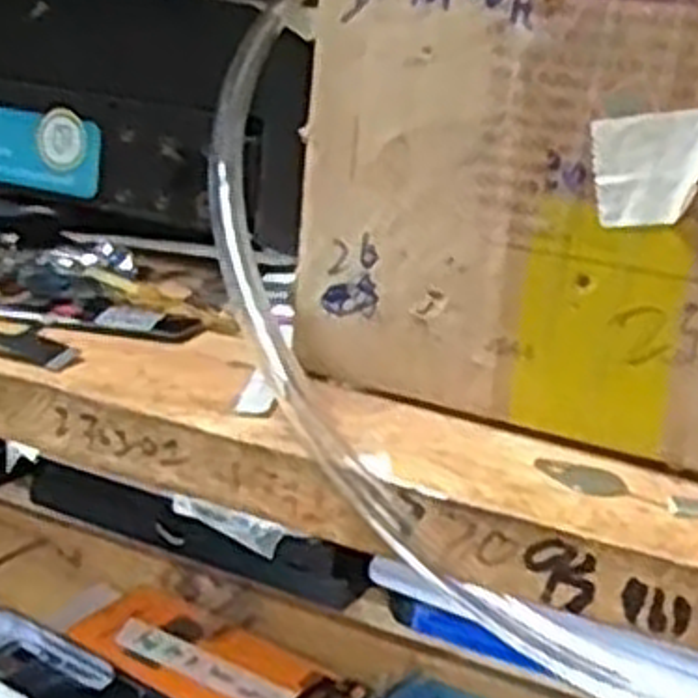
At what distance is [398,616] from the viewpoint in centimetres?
59.1

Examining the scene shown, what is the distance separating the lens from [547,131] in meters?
0.28

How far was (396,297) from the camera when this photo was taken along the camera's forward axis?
0.30 meters

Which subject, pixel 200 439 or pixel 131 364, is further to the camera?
pixel 131 364

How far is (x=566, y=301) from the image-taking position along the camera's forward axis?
0.28 metres

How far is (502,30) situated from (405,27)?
24 millimetres

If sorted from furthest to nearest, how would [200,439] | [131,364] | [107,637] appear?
[107,637], [131,364], [200,439]

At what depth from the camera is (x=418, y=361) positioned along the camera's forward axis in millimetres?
307

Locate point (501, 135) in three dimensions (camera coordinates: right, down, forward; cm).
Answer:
(3.5, -4.9, 28.2)

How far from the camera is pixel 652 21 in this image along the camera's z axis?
0.26 m

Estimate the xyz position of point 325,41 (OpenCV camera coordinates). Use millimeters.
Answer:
(-6, -75, 303)

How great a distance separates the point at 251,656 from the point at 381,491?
437mm

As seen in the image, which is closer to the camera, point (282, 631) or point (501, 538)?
point (501, 538)

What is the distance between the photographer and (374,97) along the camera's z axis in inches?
11.66

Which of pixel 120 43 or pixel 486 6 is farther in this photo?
pixel 120 43

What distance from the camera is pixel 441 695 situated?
25.34 inches

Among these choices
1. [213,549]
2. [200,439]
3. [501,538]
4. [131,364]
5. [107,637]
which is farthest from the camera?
[107,637]

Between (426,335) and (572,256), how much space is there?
0.04 metres

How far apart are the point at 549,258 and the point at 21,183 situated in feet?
0.75

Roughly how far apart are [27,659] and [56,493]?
0.282 ft

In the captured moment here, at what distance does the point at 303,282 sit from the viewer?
0.32 metres

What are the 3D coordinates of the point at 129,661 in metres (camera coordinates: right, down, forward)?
(-0.114, 0.163, 0.663)

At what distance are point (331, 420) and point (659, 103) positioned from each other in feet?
0.34
